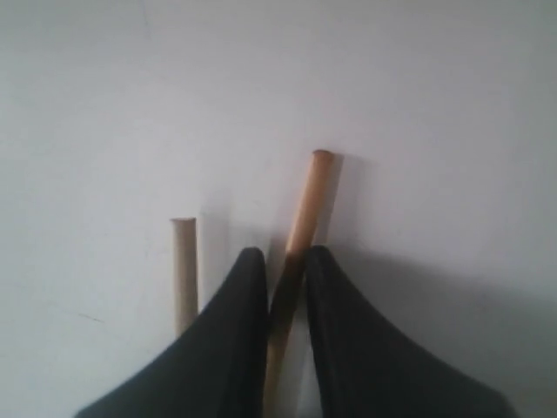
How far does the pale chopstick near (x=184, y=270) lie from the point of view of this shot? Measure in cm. 12.9 cm.
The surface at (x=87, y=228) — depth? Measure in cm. 13.9 cm.
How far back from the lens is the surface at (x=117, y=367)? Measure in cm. 13.6 cm.
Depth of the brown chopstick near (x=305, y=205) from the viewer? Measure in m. 0.124 m.
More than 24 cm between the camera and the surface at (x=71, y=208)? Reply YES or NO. NO.
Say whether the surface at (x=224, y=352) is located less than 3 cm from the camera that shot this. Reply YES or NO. NO.
